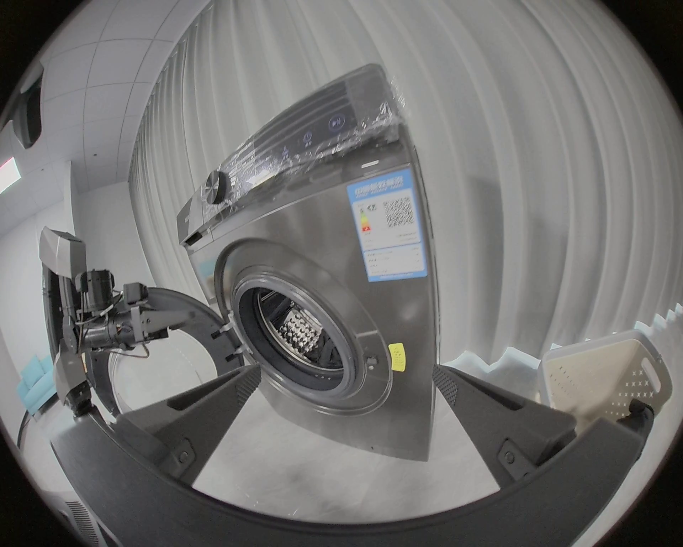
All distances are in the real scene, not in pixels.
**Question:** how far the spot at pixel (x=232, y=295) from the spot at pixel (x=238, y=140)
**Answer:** Approx. 848 mm

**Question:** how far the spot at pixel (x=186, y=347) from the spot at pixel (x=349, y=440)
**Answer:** Approx. 537 mm

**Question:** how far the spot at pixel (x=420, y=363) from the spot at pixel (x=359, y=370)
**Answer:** Approx. 116 mm

